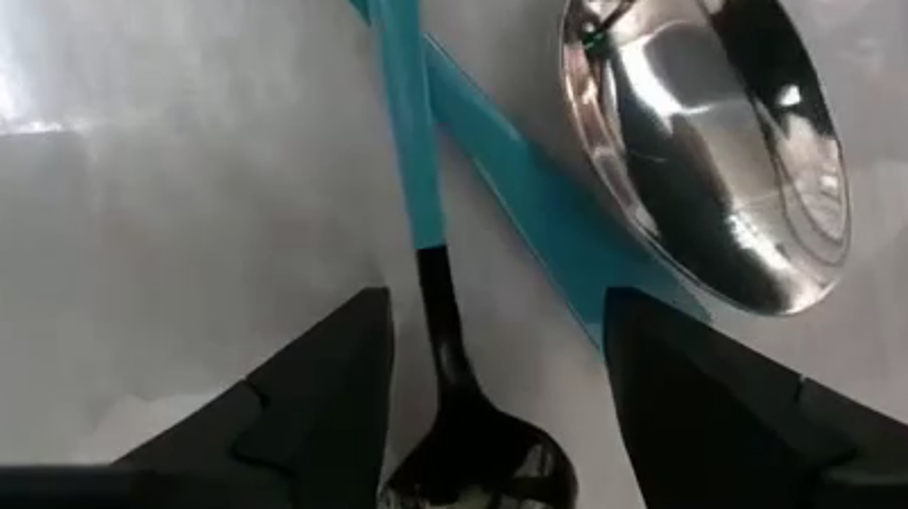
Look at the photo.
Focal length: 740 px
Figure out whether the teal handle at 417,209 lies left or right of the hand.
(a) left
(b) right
(a)
